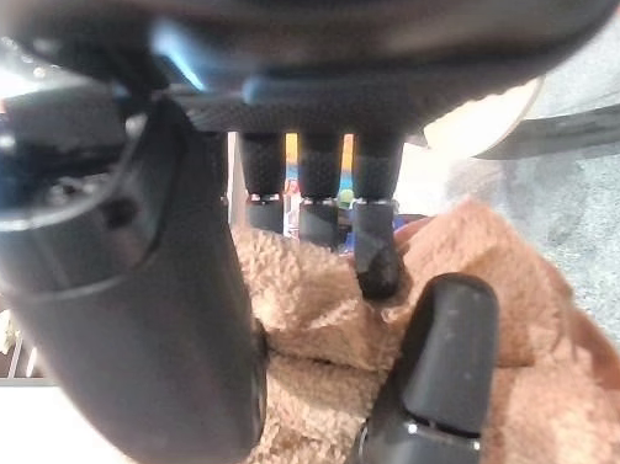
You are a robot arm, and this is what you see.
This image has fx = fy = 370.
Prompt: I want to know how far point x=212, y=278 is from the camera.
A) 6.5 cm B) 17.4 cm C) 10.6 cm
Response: A) 6.5 cm

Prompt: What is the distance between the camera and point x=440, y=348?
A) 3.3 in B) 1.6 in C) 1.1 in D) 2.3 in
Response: A) 3.3 in

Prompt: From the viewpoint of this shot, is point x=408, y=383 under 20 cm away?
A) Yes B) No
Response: A) Yes

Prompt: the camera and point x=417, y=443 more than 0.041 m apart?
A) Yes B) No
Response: A) Yes

